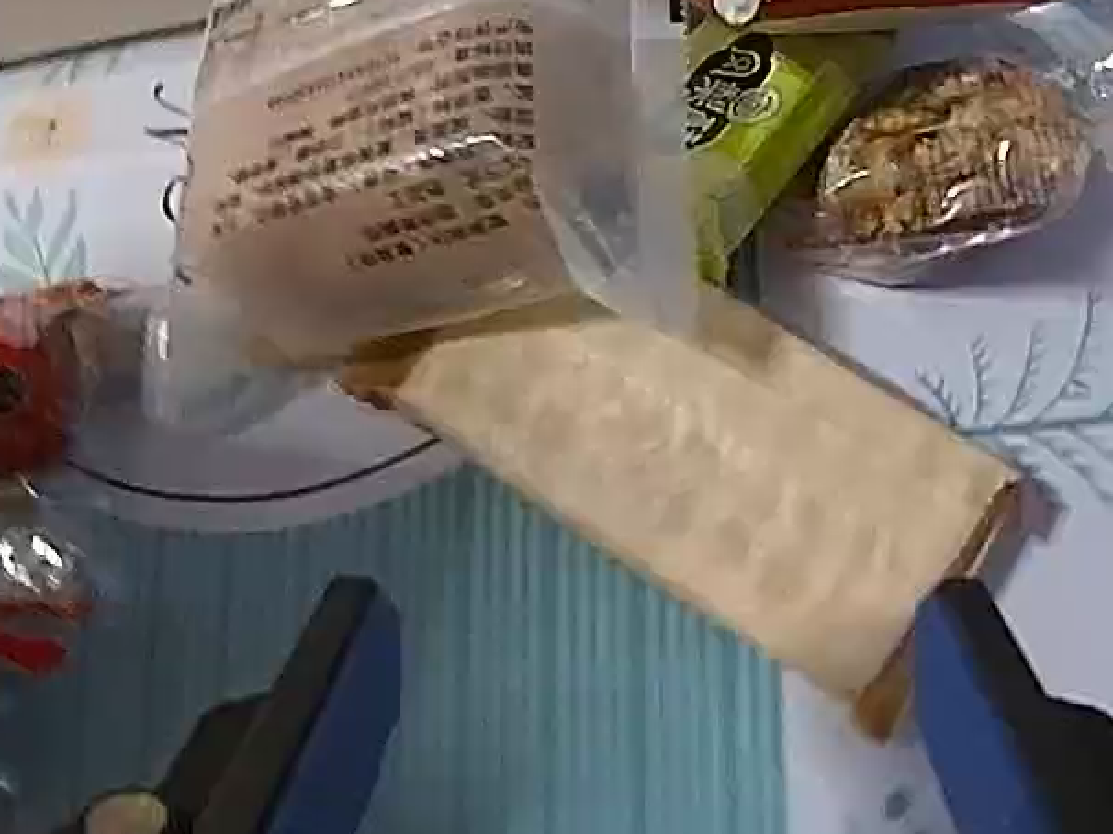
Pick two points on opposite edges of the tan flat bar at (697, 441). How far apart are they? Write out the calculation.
Physical size ≈ 5.3 cm
Endpoints: (618, 560), (775, 325)
Size in the image = √((775 - 618)² + (560 - 325)²) = 283 px
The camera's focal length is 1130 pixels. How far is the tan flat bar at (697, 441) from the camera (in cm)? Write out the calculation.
Distance from the camera = focal length · physical size / size in the image = 1130 · 5.3 / 283 = 21.2 cm
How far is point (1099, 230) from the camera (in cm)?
23.5
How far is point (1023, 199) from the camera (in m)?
0.21
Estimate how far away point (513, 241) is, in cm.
19.4
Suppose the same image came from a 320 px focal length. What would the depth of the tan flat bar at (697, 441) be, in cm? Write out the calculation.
Distance from the camera = focal length · physical size / size in the image = 320 · 5.3 / 283 = 6.0 cm
